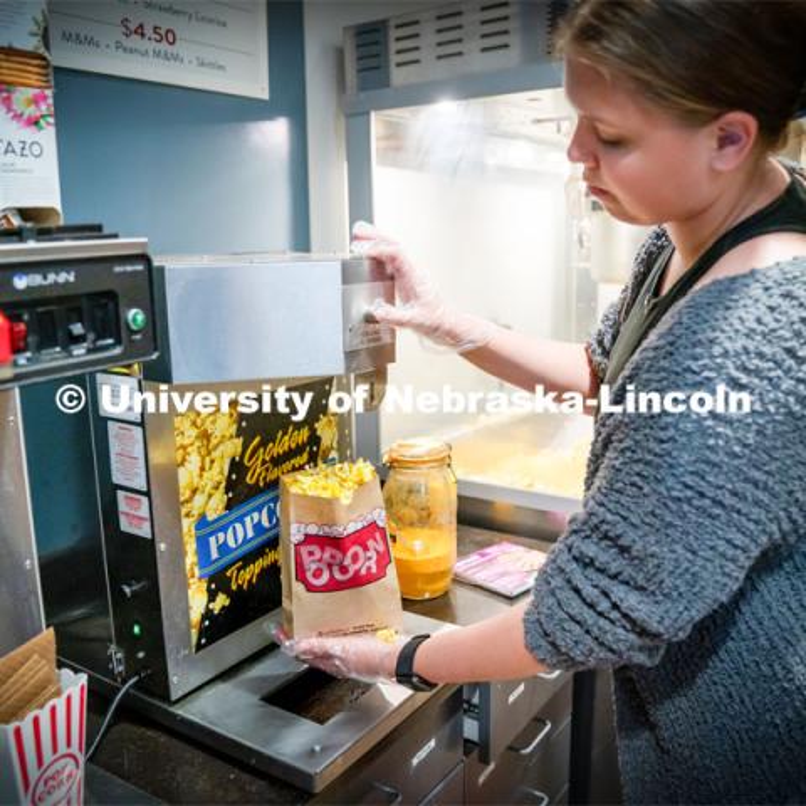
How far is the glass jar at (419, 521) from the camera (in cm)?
129.3
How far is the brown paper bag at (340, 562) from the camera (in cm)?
101.7
